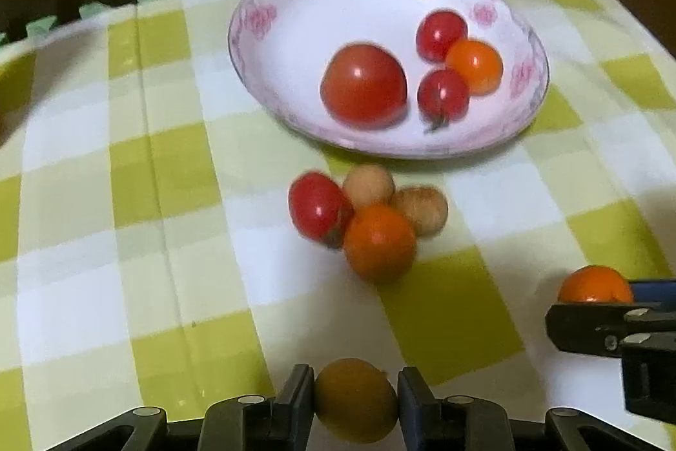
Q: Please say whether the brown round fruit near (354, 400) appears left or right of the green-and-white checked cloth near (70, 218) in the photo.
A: right
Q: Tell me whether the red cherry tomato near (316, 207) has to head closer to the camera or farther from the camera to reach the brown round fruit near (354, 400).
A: closer
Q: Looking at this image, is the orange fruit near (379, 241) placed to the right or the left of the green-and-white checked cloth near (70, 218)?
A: right
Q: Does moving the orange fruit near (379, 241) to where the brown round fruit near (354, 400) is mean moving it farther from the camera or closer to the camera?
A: closer
